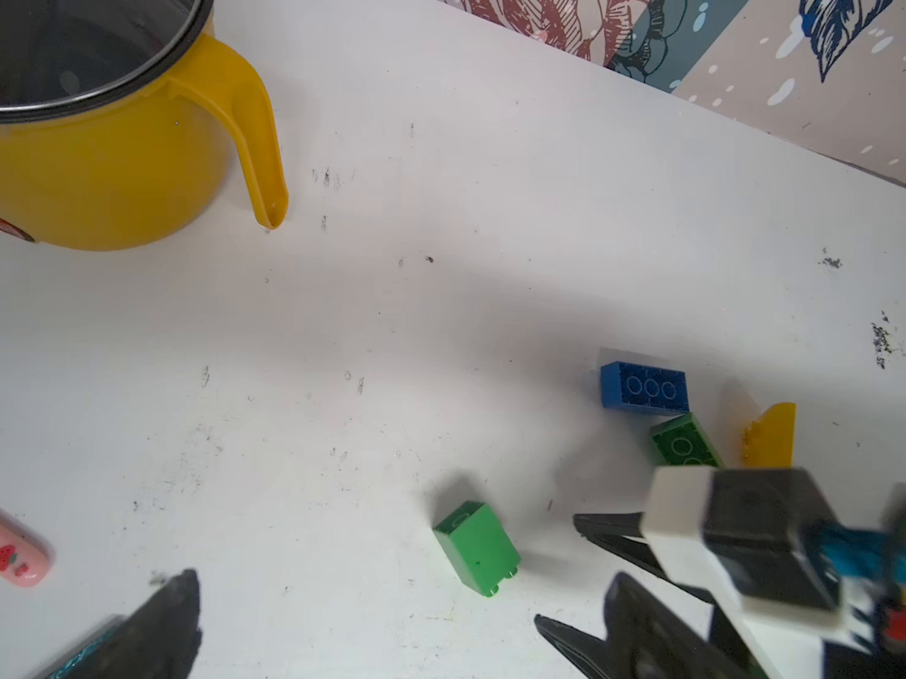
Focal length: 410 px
1. How much distance lies between the blue brick seen at (641, 389) and the yellow jug seen at (89, 169), point to point?
14.4 in
2. how wide the blue brick seen at (641, 389) is?
1.4 in
3. camera to the blue brick seen at (641, 389) distance pls
12.5 in
4. Sanity check: how long is the blue brick seen at (641, 389) really?
2.8 in
5. How far is the yellow jug from where the picture was taken?
7.4 in
